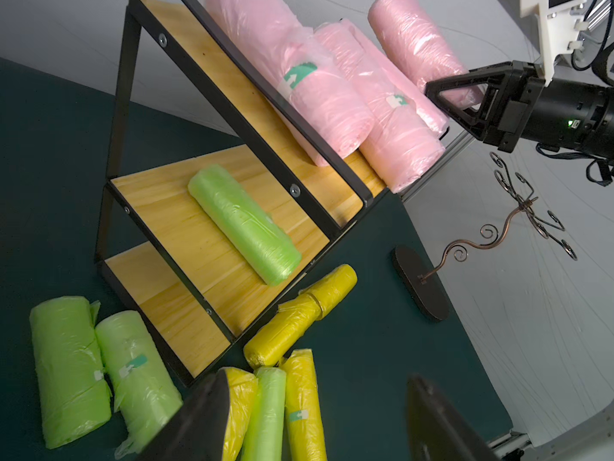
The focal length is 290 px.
Operator: Which is nearest the camera out of point column 340, row 368 and point column 400, row 26?
Robot: point column 400, row 26
Operator: Compute the norm of the vector from point column 340, row 368 to point column 400, row 26. Use cm.
Robot: 48.3
Operator: Quick one: depth of point column 397, row 357 in cm?
Robot: 60.5
Operator: What's the depth to point column 35, row 201 in cm?
Robot: 41.8
Operator: Please compute the straight-line distance between point column 397, row 357 and point column 35, row 201. Use cm.
Robot: 66.5
Operator: what depth is point column 570, row 292 at
Use cm.
Robot: 64.5
Operator: Point column 260, row 384 or point column 528, row 412: which one is farther away from the camera?
Robot: point column 528, row 412
